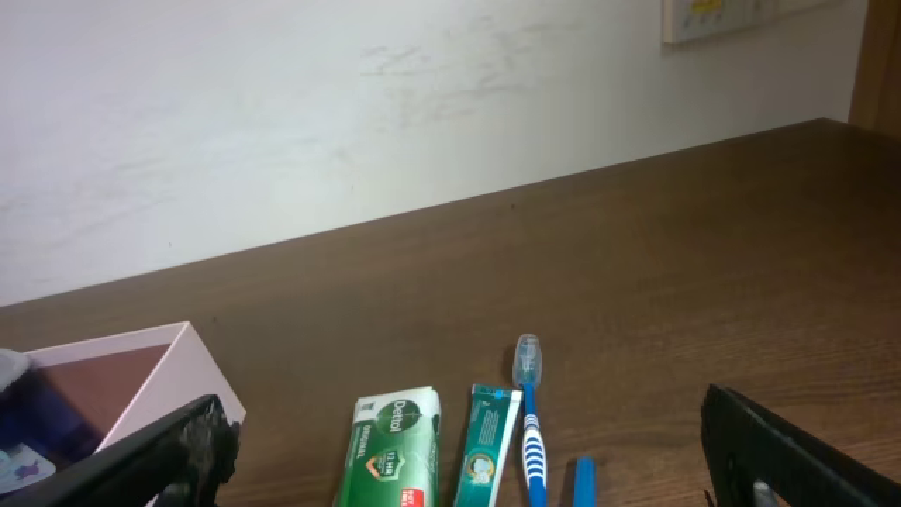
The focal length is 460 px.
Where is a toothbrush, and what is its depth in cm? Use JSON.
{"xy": [527, 364], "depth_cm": 31.0}
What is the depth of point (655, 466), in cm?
24.9
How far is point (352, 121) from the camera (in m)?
0.57
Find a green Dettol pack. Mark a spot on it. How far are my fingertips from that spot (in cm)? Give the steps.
Where the fingertips would meet: pixel (445, 419), depth ≈ 9.5 cm
Green Dettol pack: pixel (392, 452), depth ≈ 25.5 cm
Ahead = object depth − fingertip depth = 25.5 − 9.5 = 16.0 cm
Right of the fingertips ≈ -3.0 cm
Down from the fingertips ≈ 7.8 cm
Straight-line distance = √(ahead² + right² + down²) = √(16.0² + (-3.0)² + 7.8²) = 18.1 cm
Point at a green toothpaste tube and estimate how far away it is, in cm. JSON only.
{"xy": [496, 402], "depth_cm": 30.0}
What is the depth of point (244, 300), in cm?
51.1
